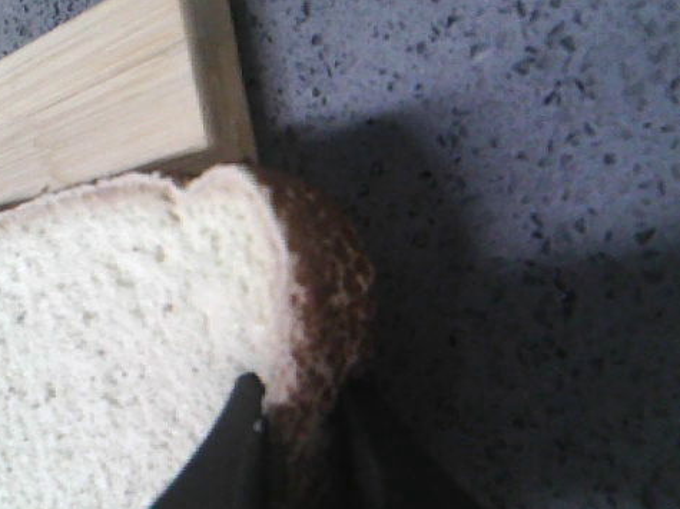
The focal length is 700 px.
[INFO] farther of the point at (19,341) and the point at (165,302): the point at (19,341)
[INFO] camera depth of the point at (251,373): 0.113 meters
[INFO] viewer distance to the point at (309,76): 0.155 meters
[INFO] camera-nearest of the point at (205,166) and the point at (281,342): the point at (281,342)
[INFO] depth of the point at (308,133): 0.156 meters
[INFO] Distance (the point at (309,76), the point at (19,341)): 0.089 meters
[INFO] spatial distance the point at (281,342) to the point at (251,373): 0.018 meters
